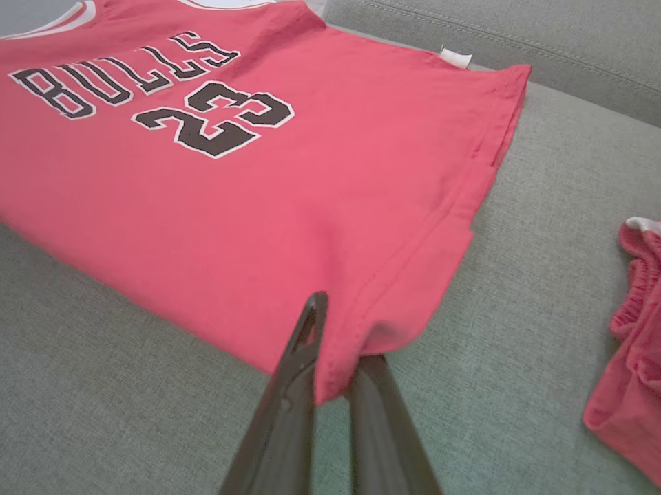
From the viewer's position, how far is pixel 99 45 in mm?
276

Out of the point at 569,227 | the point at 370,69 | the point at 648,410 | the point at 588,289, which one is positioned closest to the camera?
the point at 648,410

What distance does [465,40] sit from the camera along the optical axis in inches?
16.61

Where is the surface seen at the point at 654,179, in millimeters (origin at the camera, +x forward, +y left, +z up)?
(243, -236, 50)

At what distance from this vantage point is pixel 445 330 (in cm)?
17.8

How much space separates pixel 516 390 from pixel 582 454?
0.133 ft

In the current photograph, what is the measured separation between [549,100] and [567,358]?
0.227 metres

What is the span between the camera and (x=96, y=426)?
6.34 inches

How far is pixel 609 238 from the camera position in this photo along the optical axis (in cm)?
21.0

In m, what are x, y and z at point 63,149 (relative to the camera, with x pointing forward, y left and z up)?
(0.196, 0.155, 0.057)

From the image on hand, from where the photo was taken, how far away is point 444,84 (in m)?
0.282

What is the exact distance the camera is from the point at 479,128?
248mm

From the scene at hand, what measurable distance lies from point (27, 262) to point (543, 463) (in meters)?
0.308

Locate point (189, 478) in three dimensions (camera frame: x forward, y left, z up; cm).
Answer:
(14.9, 6.7, -10.9)

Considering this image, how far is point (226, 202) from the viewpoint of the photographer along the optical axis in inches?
7.26

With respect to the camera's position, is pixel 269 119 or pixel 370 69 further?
pixel 370 69

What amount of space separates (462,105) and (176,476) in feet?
0.983

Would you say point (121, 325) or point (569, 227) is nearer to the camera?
point (121, 325)

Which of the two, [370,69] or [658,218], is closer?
[658,218]

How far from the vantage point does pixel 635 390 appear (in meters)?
0.141

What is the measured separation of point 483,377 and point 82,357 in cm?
21.3

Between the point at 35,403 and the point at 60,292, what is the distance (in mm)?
62

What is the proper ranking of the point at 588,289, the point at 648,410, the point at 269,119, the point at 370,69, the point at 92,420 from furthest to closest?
the point at 370,69, the point at 269,119, the point at 588,289, the point at 92,420, the point at 648,410
